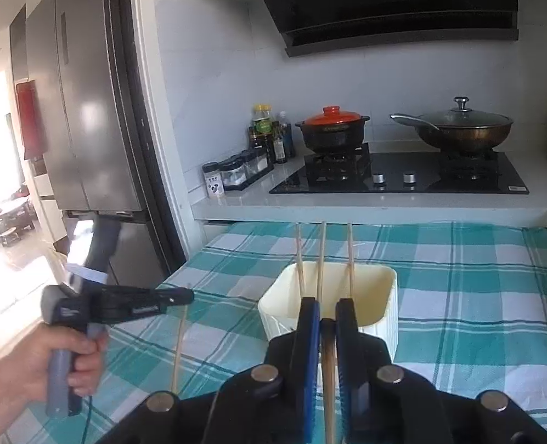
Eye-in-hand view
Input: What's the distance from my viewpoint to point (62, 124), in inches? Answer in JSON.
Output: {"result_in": 48.3}
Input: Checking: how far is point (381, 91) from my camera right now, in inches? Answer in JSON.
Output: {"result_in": 46.8}
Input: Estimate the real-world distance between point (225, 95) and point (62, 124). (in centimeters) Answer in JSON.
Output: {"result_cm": 75.1}
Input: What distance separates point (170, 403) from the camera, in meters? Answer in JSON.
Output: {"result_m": 0.069}
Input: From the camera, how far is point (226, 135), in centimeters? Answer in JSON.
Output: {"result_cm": 123.1}
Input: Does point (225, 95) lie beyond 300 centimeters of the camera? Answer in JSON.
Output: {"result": false}
